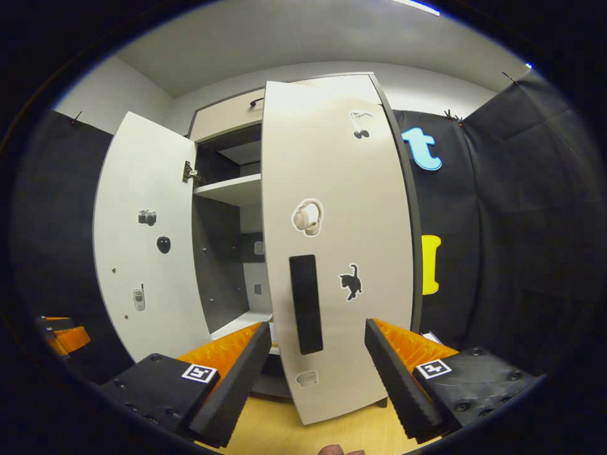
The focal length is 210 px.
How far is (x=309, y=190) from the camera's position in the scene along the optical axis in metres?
0.265

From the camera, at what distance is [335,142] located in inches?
11.44

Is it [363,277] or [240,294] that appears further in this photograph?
[240,294]

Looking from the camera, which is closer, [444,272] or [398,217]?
[398,217]

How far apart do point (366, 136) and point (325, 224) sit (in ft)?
0.672

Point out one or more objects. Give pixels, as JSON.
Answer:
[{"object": "matt dark handle", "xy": [306, 303]}]

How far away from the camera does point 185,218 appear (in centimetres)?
43.3

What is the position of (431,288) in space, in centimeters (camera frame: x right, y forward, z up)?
(61.3, 79.2, -33.0)

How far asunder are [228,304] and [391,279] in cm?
50.4

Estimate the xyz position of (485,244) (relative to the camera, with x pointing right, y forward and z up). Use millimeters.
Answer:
(921, 713, -89)

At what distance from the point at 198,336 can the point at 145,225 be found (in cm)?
32.2

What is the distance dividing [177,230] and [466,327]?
1398 millimetres

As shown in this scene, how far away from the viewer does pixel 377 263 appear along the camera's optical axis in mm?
295

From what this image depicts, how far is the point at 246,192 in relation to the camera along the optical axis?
0.549 m

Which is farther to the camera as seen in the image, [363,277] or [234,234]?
[234,234]

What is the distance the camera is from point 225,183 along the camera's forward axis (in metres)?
0.463

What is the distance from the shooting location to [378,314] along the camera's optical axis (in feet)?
0.942

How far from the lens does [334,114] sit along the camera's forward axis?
0.980 feet
